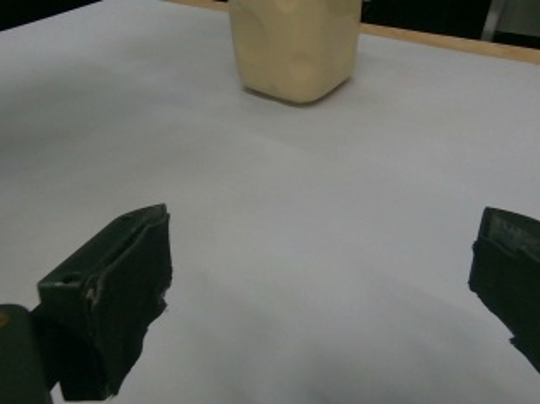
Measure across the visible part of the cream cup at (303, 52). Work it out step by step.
Physical size ≈ 9.9 cm
Edges: (234, 52), (356, 52)
Apparent size = 356 − 234 = 122 px
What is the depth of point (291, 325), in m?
0.16
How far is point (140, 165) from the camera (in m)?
0.25
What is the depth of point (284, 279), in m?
0.17
